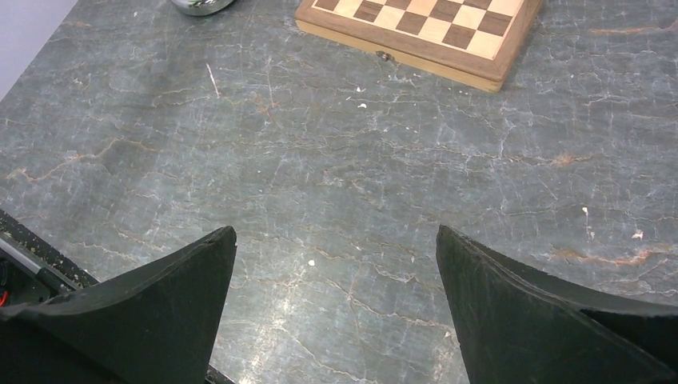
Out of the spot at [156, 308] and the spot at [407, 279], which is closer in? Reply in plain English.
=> the spot at [156, 308]
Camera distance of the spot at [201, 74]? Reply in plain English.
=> Somewhere near 51.0 centimeters.
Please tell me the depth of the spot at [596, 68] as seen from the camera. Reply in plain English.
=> 38.5 centimeters or so.
